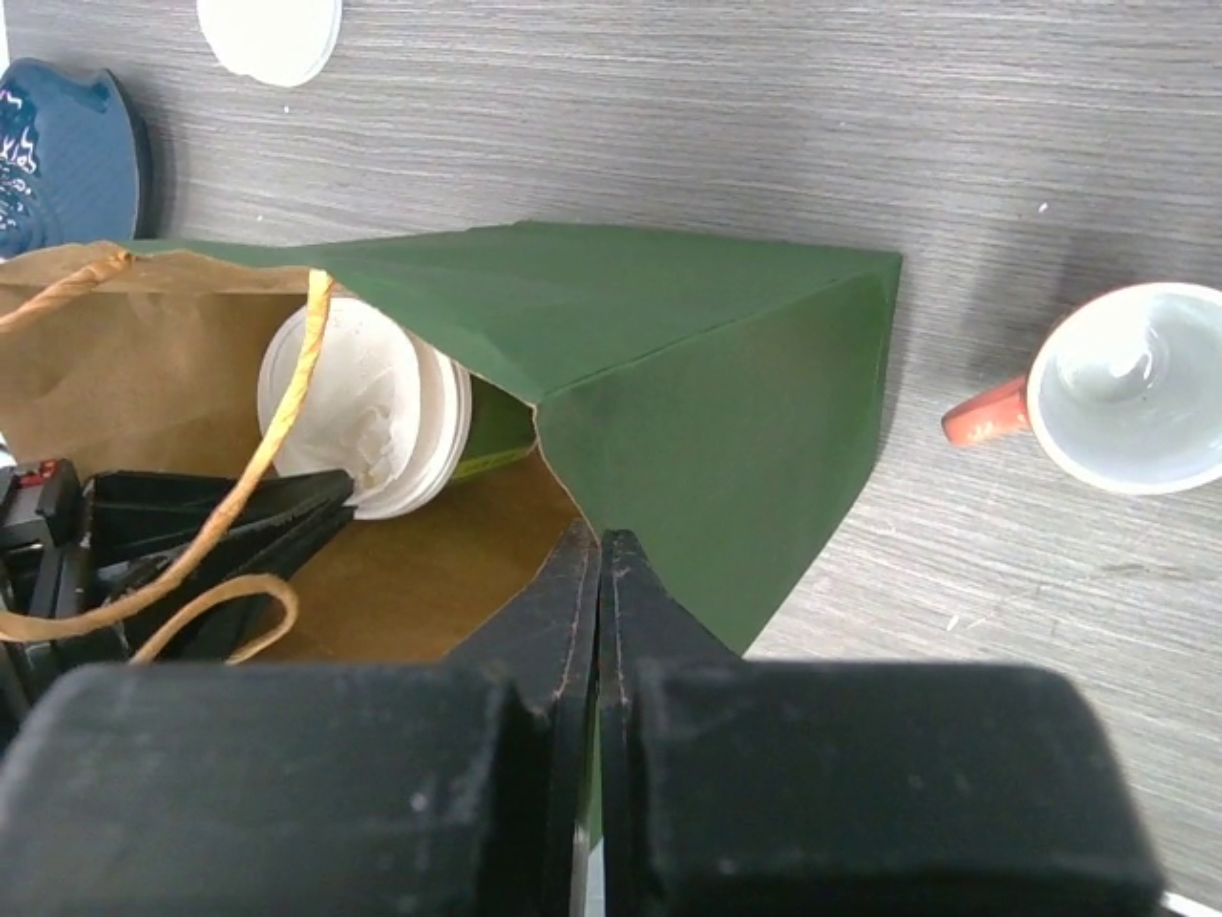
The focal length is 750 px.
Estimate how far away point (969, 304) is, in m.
0.331
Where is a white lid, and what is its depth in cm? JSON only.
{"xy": [277, 42], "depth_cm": 43.0}
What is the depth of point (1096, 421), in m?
0.269
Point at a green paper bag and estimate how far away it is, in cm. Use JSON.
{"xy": [697, 373], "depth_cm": 16.6}
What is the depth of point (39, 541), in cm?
19.8
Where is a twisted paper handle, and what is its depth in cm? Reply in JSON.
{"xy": [20, 629], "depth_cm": 15.5}
